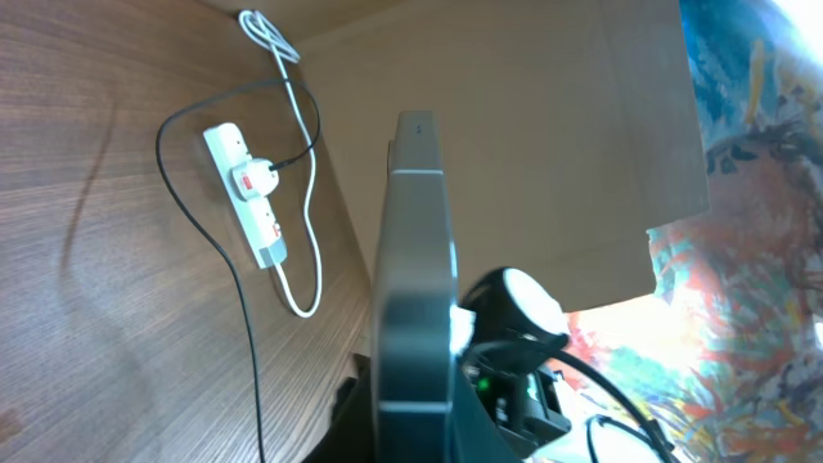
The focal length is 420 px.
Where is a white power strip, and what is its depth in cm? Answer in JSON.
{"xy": [224, 136], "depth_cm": 54.9}
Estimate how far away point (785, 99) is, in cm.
203.6
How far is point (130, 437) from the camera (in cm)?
34.4
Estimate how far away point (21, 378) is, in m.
0.283
